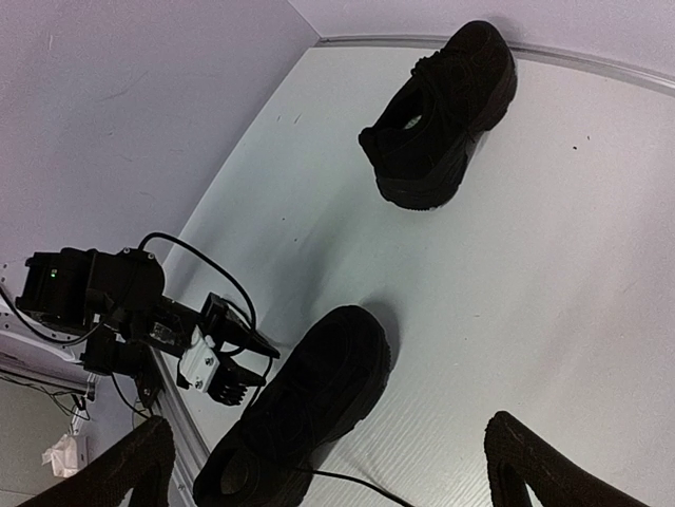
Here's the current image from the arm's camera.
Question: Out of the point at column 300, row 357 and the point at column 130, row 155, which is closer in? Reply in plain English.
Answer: Looking at the point at column 300, row 357 and the point at column 130, row 155, the camera sits closer to the point at column 300, row 357.

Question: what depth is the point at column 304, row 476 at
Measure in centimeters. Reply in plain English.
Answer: The distance between the lens and the point at column 304, row 476 is 34.7 centimeters.

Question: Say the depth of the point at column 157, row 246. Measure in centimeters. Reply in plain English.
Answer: The depth of the point at column 157, row 246 is 74.7 centimeters.

